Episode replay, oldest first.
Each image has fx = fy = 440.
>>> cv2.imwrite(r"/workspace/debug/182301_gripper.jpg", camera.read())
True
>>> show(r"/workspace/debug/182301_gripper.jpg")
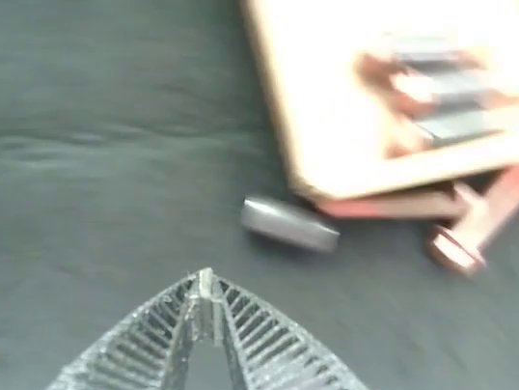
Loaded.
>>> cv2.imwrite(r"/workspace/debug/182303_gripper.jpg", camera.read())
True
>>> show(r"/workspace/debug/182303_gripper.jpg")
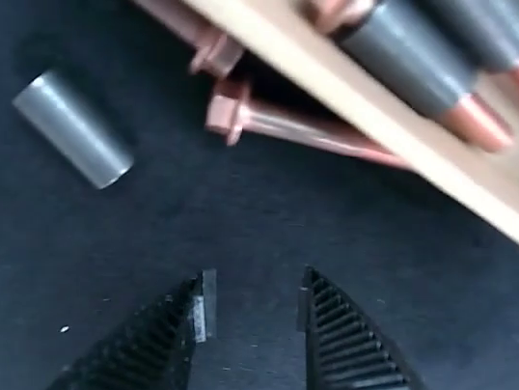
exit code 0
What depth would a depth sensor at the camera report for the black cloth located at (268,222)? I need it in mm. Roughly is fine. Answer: ~151 mm.
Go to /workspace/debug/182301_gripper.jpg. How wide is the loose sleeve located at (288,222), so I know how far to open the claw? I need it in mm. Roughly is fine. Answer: ~17 mm.
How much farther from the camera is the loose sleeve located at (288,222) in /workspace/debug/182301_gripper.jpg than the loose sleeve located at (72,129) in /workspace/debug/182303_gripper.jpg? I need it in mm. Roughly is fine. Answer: 54 mm.
